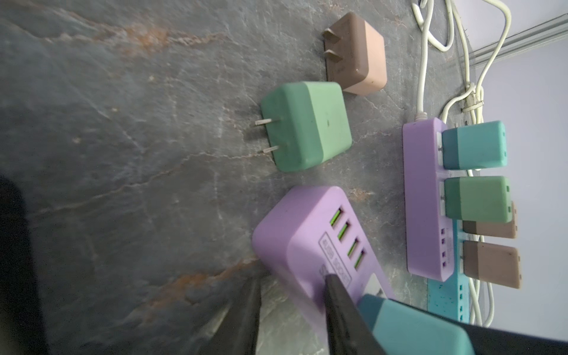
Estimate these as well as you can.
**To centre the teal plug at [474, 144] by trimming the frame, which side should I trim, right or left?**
left

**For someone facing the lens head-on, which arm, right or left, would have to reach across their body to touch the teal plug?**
right

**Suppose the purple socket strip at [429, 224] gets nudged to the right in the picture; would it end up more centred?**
no

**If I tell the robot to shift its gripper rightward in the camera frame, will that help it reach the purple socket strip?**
yes

